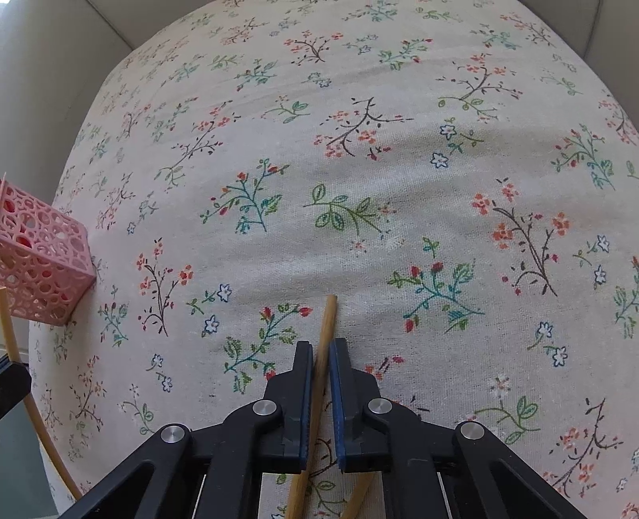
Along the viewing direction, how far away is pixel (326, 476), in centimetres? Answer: 11.1 centimetres.
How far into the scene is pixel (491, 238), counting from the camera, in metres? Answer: 0.118 metres.
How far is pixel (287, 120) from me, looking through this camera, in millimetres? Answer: 168 millimetres.
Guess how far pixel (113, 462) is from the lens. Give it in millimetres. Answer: 141 millimetres.
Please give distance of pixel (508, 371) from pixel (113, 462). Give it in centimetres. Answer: 24.8 centimetres.
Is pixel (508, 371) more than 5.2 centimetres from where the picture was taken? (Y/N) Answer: Y.
